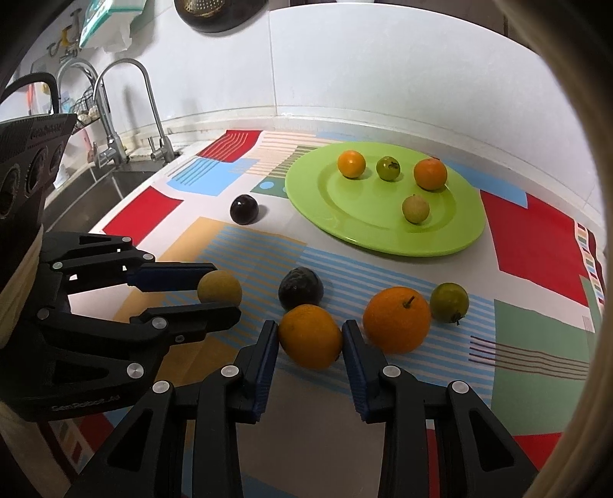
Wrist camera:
Query: Any idea how far pixel (460,163) is from pixel (413,168) (cm)?
Result: Approx. 9.0 cm
Query: At what distance from the camera does pixel (413,168) appear (cm)?
Result: Approx. 26.5 cm
Query: Which lies at a shorter distance from the camera: pixel (143,379) or pixel (426,264)?
Result: Pixel (143,379)
